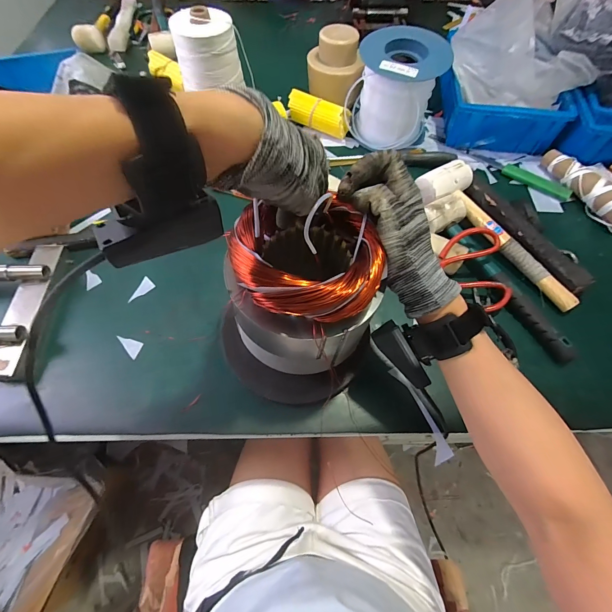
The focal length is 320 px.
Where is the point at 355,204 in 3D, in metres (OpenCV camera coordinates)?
(0.045, -0.092, 0.290)

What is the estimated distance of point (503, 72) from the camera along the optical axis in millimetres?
534

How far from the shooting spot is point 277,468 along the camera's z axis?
551mm

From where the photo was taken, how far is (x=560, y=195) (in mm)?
552

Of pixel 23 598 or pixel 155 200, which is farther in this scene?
pixel 23 598

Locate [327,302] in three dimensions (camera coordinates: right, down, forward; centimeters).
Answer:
(1.8, -0.3, 26.4)

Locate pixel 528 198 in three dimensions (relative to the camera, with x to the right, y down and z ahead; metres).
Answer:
(0.390, -0.188, 0.558)

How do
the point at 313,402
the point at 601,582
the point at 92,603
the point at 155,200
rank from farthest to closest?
the point at 92,603
the point at 313,402
the point at 601,582
the point at 155,200

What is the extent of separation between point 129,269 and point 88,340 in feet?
0.379

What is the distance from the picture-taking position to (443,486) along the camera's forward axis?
0.983 meters

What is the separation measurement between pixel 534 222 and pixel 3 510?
1.215 m

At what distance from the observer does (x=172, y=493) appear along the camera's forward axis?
0.954m

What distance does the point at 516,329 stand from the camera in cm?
44.3

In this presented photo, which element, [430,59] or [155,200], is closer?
[155,200]

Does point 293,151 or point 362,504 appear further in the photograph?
point 362,504

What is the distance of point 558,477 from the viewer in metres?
0.248

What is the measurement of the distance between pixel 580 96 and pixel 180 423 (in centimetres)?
81.4

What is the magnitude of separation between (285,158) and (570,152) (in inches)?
26.14

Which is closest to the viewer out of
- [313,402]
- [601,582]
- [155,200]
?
[155,200]

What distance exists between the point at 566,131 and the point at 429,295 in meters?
0.538

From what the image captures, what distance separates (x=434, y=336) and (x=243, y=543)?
1.306 feet

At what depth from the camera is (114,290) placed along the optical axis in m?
0.465

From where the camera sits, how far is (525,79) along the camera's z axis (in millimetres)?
525
